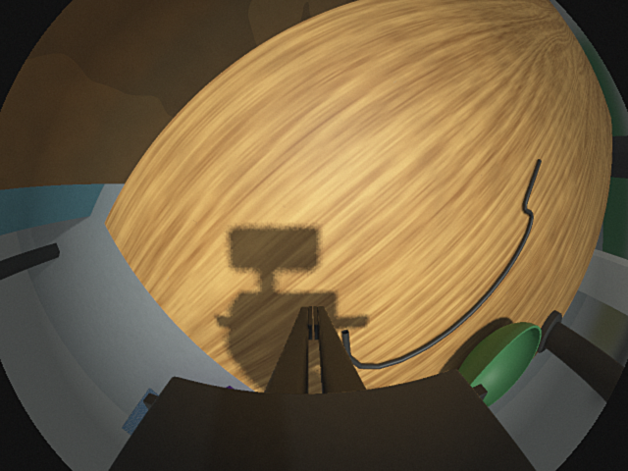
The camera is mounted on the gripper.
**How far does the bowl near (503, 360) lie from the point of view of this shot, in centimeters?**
18.0cm

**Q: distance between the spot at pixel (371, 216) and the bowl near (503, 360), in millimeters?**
315mm

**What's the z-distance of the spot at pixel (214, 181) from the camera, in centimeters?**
14.4cm

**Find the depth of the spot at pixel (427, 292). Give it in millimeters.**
165mm

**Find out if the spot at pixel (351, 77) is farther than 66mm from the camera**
Yes

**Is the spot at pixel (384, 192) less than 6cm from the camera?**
No

